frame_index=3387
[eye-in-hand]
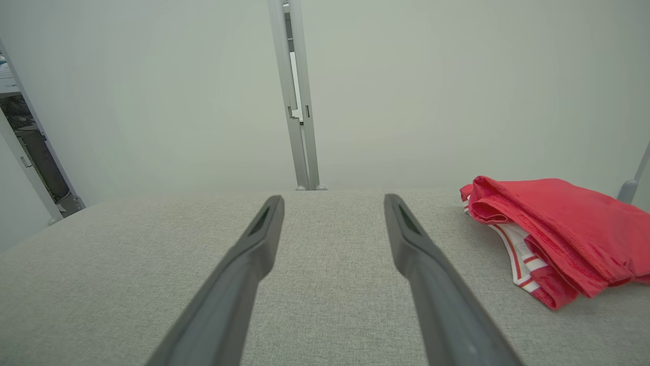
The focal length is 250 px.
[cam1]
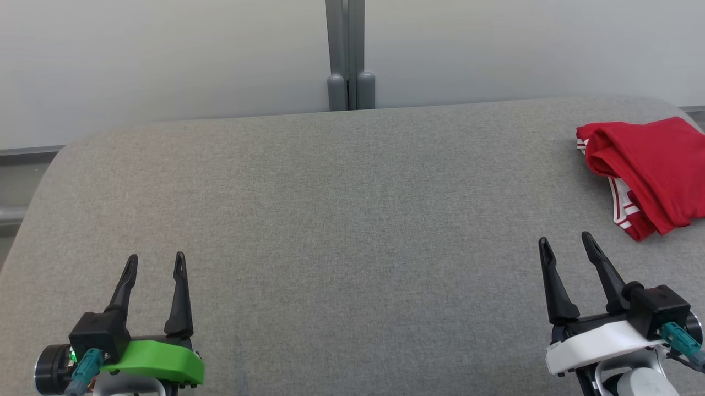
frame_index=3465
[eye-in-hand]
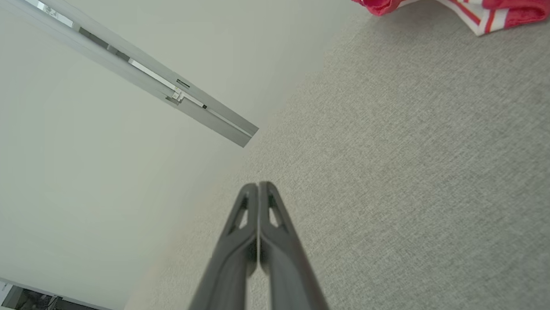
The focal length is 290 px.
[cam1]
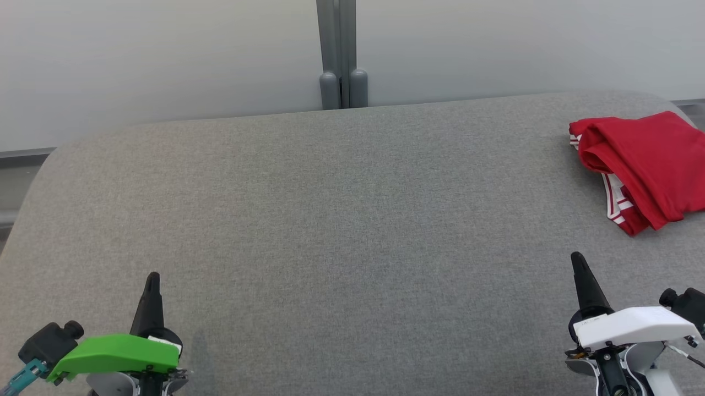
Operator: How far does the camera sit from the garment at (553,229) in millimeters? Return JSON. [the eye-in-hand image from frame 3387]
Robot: {"answer_mm": 244}
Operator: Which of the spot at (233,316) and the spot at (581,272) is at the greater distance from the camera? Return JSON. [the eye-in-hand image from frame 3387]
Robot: {"answer": "spot at (581,272)"}
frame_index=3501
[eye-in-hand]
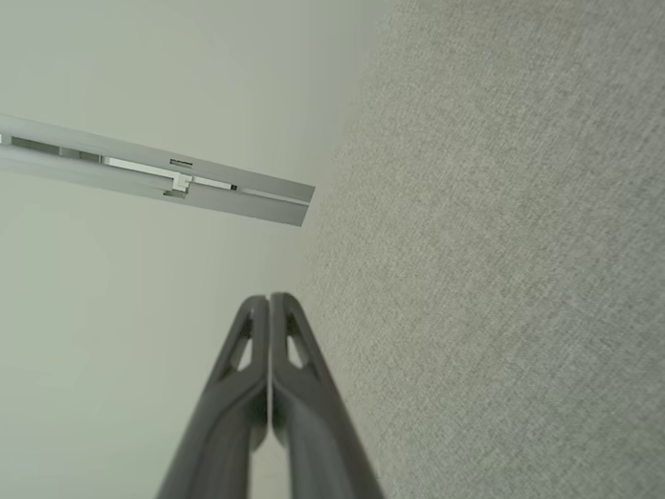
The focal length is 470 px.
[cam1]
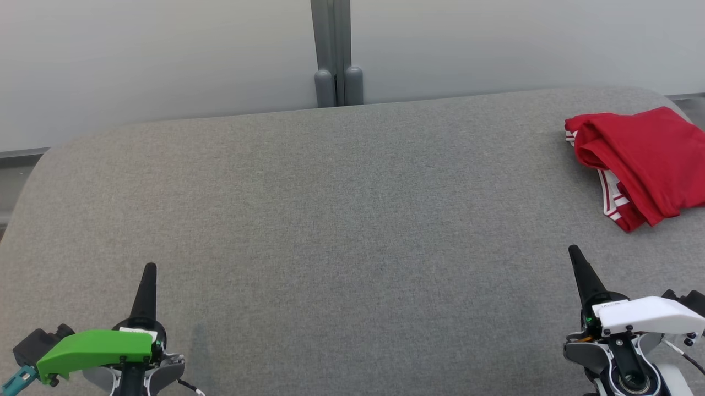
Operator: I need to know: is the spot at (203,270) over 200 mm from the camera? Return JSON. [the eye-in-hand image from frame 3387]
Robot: {"answer": true}
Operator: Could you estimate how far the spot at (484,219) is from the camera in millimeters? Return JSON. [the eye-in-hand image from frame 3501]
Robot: {"answer_mm": 237}
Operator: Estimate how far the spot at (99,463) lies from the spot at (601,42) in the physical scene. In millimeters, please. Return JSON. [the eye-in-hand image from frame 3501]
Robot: {"answer_mm": 1218}
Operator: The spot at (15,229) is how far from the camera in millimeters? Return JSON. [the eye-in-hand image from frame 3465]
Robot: {"answer_mm": 865}
